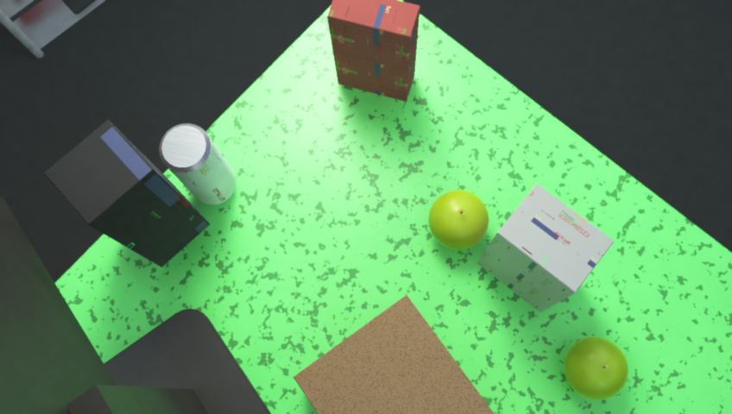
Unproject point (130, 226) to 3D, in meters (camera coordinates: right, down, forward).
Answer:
(-0.227, 0.019, 0.692)

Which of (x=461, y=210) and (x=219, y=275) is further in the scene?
(x=219, y=275)

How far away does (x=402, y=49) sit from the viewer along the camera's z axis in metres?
0.748

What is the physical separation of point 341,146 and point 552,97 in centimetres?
114.1

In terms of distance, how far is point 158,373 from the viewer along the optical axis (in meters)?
0.791

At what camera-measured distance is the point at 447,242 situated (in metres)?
0.787

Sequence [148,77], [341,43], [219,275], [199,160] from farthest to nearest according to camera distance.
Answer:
[148,77] → [219,275] → [341,43] → [199,160]

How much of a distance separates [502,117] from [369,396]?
0.375 metres

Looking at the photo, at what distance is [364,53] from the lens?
2.564 ft

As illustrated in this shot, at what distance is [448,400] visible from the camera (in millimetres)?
693

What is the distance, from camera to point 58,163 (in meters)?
0.644

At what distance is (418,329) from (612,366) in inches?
8.04

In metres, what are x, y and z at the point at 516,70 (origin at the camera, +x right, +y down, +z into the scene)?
(0.396, -0.360, 1.883)

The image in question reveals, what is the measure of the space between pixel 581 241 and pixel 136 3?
5.432ft

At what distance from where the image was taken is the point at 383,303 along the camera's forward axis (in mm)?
813

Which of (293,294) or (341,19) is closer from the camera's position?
(341,19)

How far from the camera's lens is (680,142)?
5.964 ft

